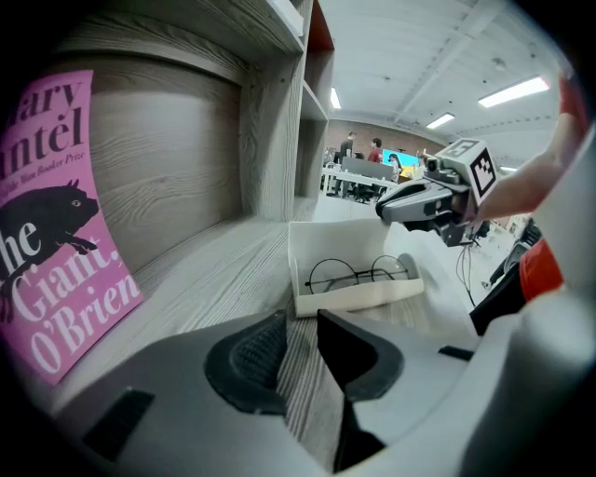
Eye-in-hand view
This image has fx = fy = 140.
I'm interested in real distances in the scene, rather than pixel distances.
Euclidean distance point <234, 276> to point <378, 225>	7.6 in.
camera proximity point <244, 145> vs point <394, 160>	Point <244, 145>.
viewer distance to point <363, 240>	6.7 in.
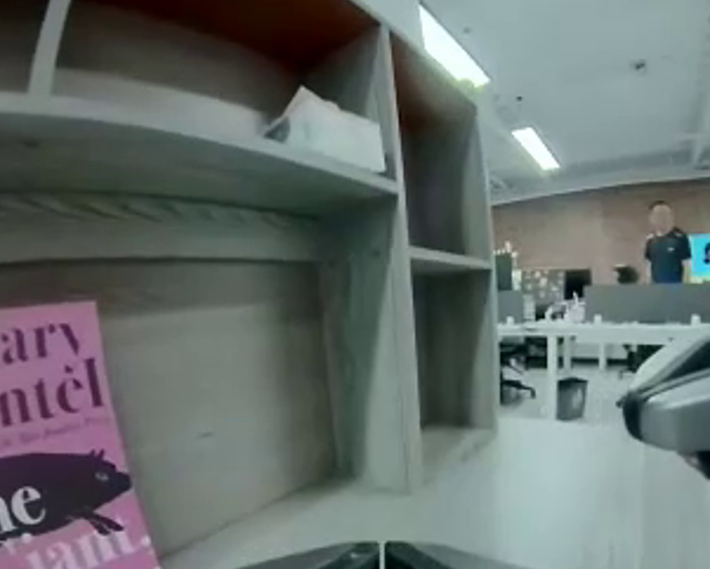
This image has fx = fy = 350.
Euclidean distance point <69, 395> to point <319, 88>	17.1 in.
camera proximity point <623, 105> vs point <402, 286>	Point <402, 286>.
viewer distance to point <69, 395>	8.2 in.
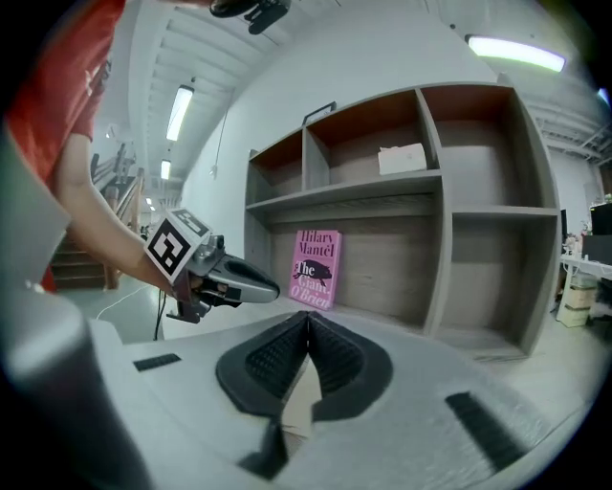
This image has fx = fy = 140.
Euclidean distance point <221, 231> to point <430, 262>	53.0 in.
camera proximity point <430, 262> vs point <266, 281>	Point <266, 281>.
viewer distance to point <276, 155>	20.3 in.
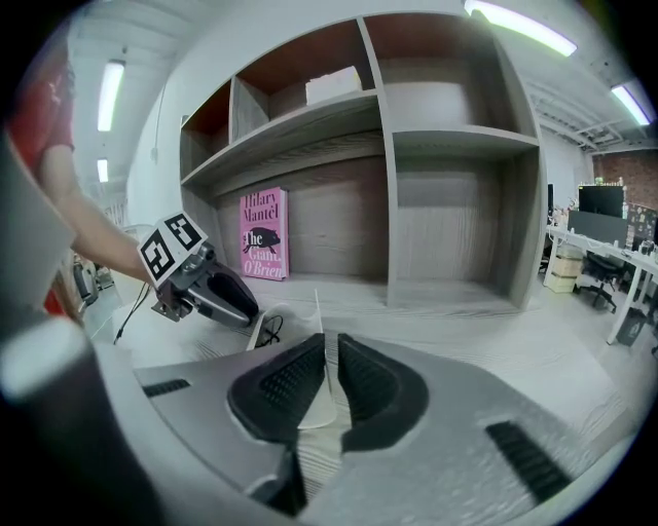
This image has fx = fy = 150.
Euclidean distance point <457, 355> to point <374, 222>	11.5 in.
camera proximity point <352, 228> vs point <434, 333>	Point <434, 333>.
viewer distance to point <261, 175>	15.4 in.
